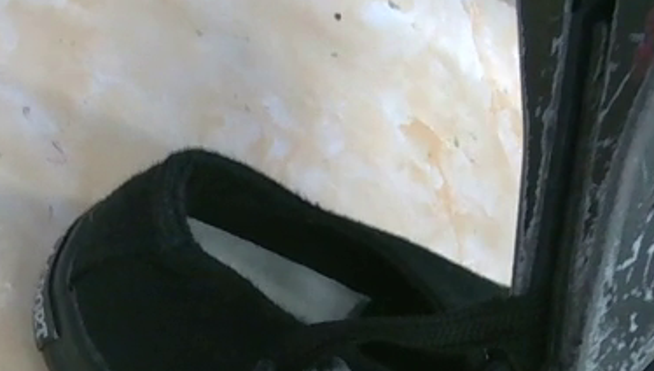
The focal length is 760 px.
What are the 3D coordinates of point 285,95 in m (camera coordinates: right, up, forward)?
(-0.014, 0.030, 0.264)

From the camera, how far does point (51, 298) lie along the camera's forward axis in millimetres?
171

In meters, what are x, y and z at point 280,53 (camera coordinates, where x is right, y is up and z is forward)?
(-0.016, 0.045, 0.269)

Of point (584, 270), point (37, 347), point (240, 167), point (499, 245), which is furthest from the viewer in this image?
point (499, 245)

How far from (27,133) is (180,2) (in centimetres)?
7.3

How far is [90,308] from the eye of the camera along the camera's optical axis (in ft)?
0.53

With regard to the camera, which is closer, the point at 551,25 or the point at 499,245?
the point at 551,25

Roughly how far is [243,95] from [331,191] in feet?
0.14

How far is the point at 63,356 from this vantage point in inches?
6.69

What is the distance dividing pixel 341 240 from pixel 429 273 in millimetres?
26

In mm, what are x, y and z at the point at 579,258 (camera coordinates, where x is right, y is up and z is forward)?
(41, -12, 123)

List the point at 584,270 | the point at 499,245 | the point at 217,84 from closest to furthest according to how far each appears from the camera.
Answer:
the point at 584,270 → the point at 217,84 → the point at 499,245

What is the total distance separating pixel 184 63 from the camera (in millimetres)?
244

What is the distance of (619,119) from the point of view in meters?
0.12

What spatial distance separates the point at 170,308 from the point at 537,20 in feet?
0.29

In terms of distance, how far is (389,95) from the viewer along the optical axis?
0.29 meters

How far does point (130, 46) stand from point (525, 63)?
138mm

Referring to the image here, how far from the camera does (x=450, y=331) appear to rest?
0.457 ft

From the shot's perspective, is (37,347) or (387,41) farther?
(387,41)

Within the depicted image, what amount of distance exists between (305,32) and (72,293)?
0.15 meters

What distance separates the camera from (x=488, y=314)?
13.4 centimetres

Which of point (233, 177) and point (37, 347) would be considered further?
point (37, 347)

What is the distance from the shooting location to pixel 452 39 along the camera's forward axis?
12.88 inches
